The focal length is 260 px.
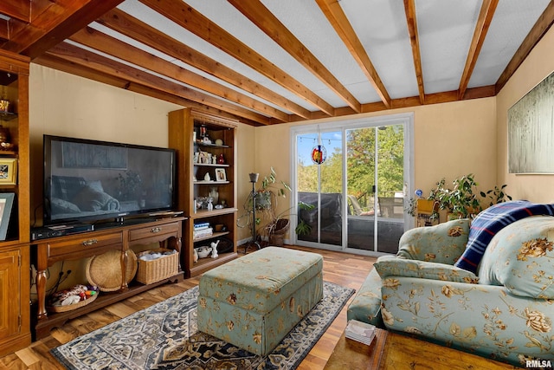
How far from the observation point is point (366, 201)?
416 cm

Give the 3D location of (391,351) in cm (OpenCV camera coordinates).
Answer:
(51, 73, 115)

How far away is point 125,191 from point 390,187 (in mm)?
3543

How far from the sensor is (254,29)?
1991 millimetres

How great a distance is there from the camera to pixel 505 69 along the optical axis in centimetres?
275

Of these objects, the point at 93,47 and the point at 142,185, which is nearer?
the point at 93,47

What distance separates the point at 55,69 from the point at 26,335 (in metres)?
2.28

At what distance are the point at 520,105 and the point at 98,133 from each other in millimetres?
4098

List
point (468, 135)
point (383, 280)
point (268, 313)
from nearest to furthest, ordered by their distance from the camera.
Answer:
point (383, 280) → point (268, 313) → point (468, 135)

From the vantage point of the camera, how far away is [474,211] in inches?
127

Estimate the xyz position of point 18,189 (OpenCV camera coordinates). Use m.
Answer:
(-1.90, 0.03, 1.91)

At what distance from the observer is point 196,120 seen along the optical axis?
337 cm

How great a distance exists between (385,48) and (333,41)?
1.66 feet

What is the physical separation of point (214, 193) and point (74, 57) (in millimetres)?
2366

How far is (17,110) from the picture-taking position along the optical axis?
6.26 feet

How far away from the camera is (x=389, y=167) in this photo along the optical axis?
396 centimetres

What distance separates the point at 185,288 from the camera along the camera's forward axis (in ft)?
9.72

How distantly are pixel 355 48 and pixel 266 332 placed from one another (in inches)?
87.1

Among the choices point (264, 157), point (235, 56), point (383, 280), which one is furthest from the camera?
point (264, 157)

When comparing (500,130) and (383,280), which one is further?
(500,130)

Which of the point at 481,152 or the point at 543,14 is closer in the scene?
the point at 543,14

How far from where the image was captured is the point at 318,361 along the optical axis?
5.80 ft

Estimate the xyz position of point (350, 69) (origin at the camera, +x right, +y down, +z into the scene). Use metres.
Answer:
(0.77, -1.21, 2.75)
